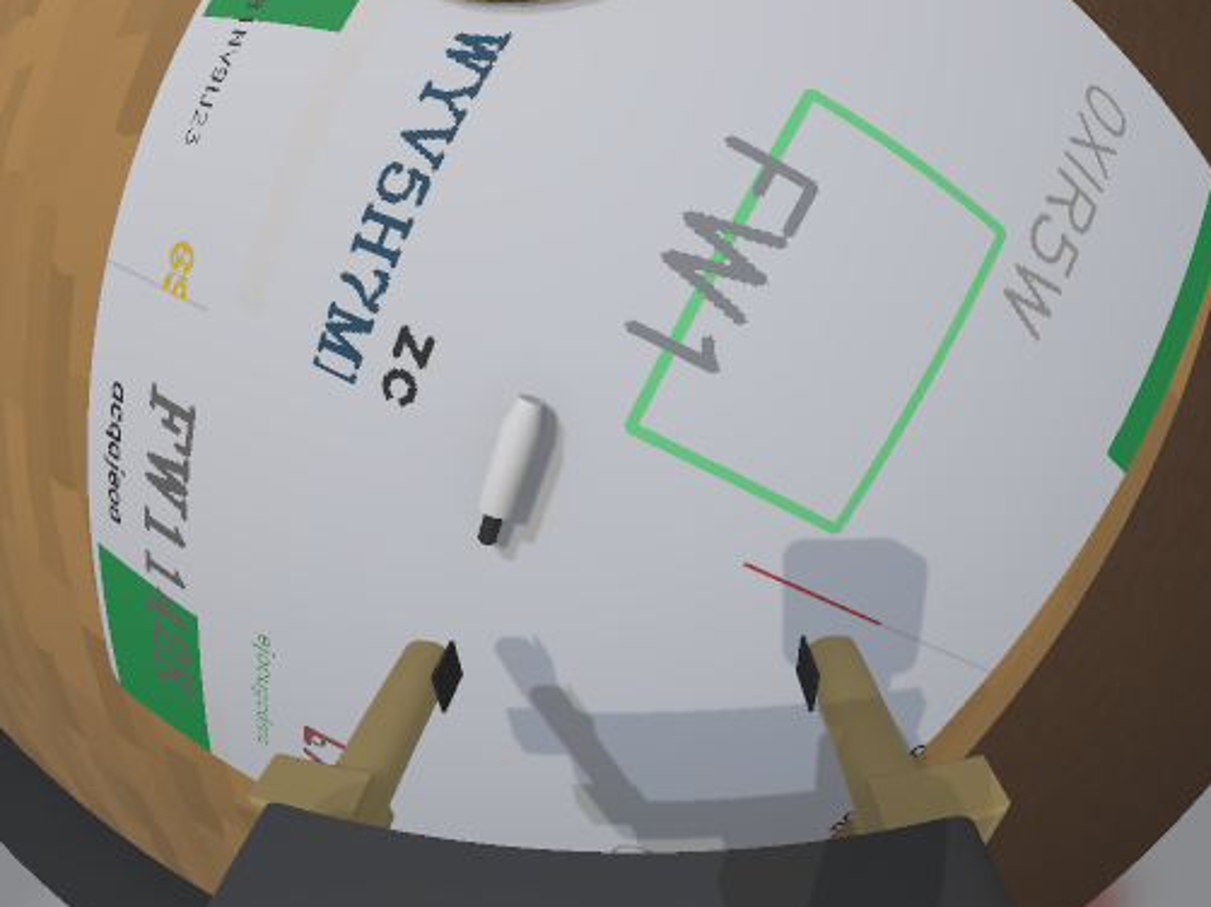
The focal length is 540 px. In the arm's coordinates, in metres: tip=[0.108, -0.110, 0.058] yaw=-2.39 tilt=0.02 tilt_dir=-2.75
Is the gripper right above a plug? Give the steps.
Plug: at (510, 464)
Spot straight below the gripper: (628, 578)
Gap right in the picture ≈ -0.028 m
Gap up in the picture ≈ 0.040 m
Picture right, in the arm's axes = (cos(yaw), sin(yaw)) = (cos(-2.39), sin(-2.39)) = (-0.731, -0.683)
Picture up, in the arm's axes = (-sin(yaw), cos(yaw)) = (0.683, -0.731)
Move = gap right · picture right + gap up · picture up = -0.028 · (-0.731, -0.683) + 0.040 · (0.683, -0.731) = (0.048, -0.010) m
Goal = tip + move = (0.108, -0.110) + (0.048, -0.010) = (0.156, -0.120) m
Distance to move = √(0.048² + (-0.010)²) = 0.049 m
Lined up (within 0.02 m)? 0.049 ≥ 0.02, so no
